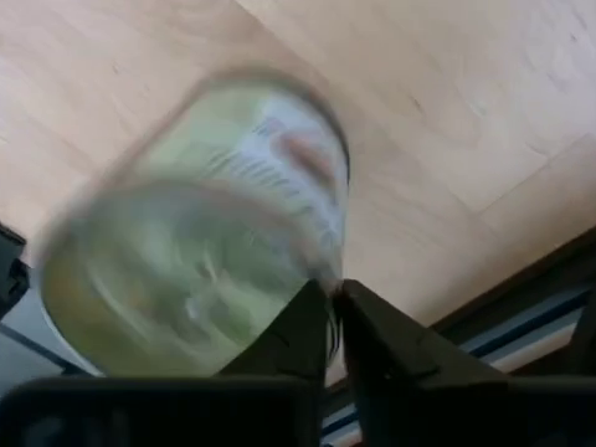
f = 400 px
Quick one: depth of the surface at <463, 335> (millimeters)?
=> About 194 millimeters
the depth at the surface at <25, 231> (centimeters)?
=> About 21.4 centimeters
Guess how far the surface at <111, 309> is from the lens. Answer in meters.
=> About 0.115 meters
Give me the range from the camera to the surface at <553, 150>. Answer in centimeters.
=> About 15.3 centimeters
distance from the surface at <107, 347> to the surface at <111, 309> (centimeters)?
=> About 1.1 centimeters
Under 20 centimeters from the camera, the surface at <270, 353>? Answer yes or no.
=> Yes
